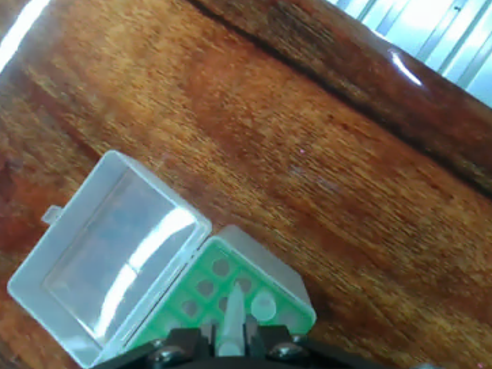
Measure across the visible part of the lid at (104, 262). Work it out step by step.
Actual size ≈ 14.6 cm
Edge pixels: (50, 333), (165, 184)
Apparent size = sqrt((165 - 50)^2 + (333 - 184)^2) = 188 px
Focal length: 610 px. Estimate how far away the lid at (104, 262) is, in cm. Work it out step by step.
Depth = focal length * actual size / apparent size = 610 * 14.6 / 188 = 47.4 cm
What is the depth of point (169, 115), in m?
0.531
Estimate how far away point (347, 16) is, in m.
0.518
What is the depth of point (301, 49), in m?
0.521
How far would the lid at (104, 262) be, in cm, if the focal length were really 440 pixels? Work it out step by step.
Depth = focal length * actual size / apparent size = 440 * 14.6 / 188 = 34.2 cm
